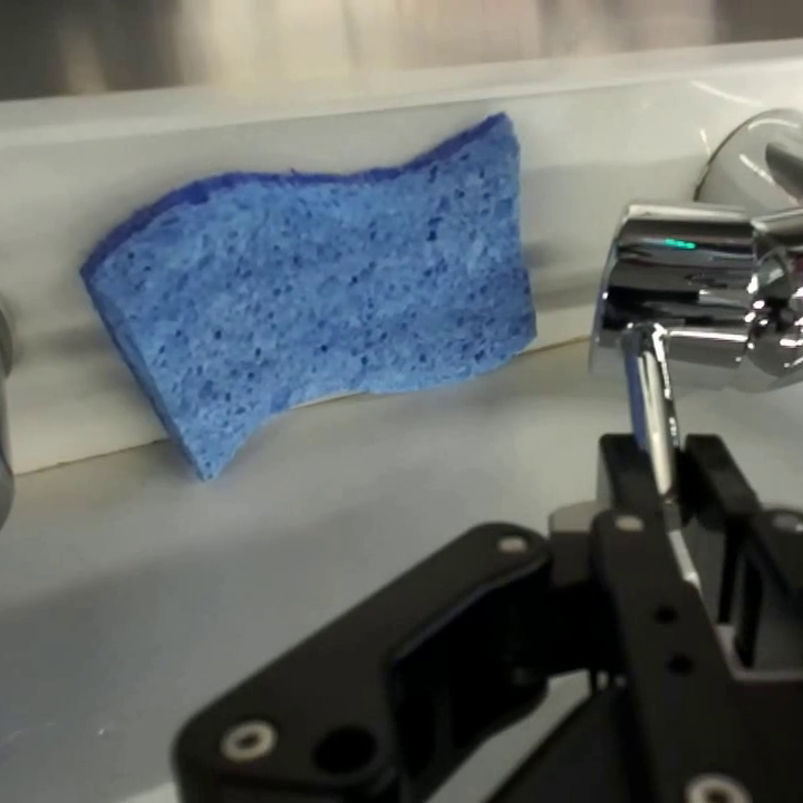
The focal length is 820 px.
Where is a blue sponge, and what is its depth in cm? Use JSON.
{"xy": [292, 288], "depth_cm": 20.0}
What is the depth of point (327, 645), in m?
0.098
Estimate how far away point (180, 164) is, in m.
0.188
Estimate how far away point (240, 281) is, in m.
0.191
